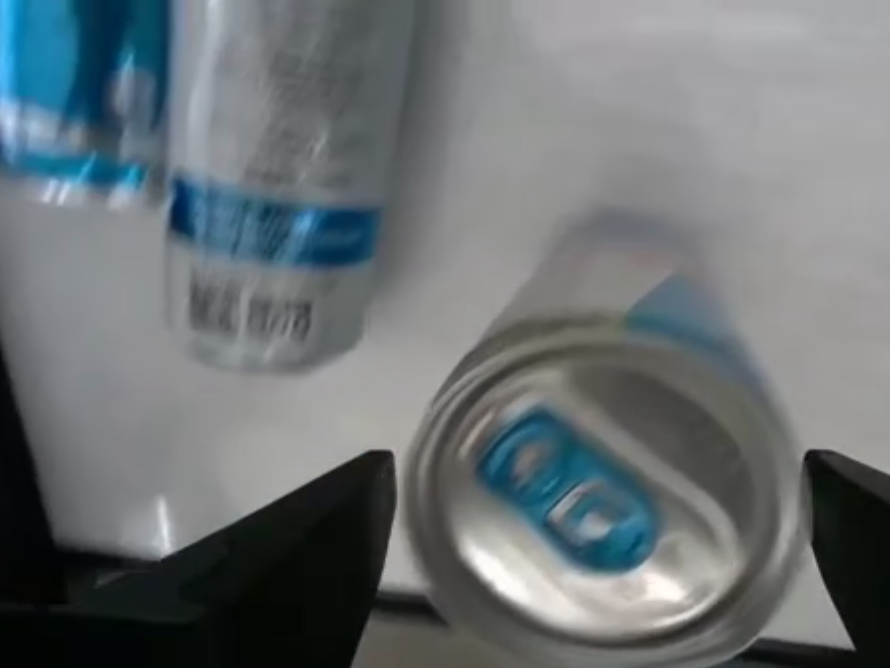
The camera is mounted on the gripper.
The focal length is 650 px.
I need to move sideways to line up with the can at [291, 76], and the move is 7 centimetres left.
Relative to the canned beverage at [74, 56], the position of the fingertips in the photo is lower.
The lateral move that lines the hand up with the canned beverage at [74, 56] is 12 centimetres left.
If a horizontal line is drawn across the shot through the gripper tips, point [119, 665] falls below it.
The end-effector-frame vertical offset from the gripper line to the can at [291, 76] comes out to 7 centimetres up.
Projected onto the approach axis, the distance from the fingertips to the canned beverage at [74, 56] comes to 7 centimetres.
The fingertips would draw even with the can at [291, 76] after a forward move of 6 centimetres.
